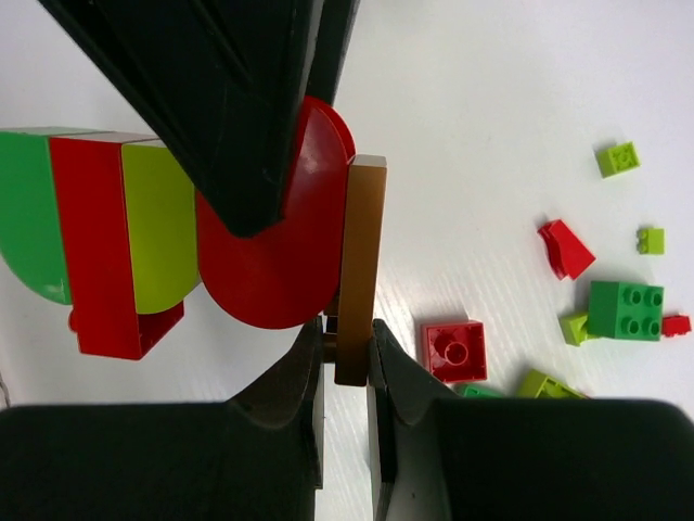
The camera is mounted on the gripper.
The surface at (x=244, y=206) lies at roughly 10 cm from the camera.
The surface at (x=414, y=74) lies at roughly 26 cm from the camera.
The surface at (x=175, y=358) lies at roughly 25 cm from the camera.
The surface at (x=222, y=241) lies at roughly 11 cm from the camera.
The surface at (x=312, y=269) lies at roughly 11 cm from the camera.
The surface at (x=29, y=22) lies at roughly 24 cm from the camera.
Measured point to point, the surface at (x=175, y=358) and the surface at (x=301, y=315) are 16 cm apart.
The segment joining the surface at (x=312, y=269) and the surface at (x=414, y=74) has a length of 19 cm.
